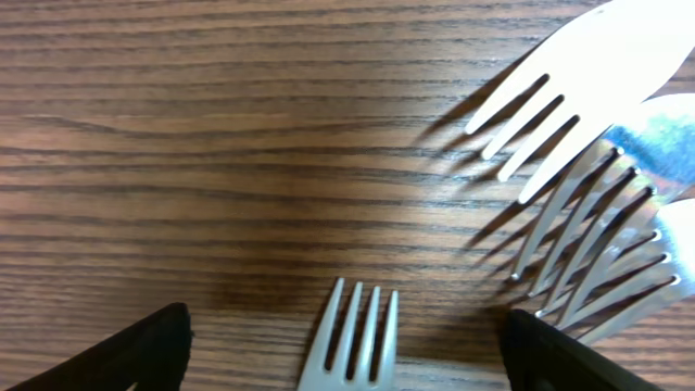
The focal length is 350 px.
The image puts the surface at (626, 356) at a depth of 3.8 inches.
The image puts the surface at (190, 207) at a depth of 4.0 inches.
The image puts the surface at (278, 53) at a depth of 3.8 inches.
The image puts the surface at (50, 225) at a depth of 4.2 inches.
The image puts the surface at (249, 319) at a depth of 4.1 inches.
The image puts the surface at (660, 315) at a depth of 3.7 inches.
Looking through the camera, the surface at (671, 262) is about 3.6 inches away.
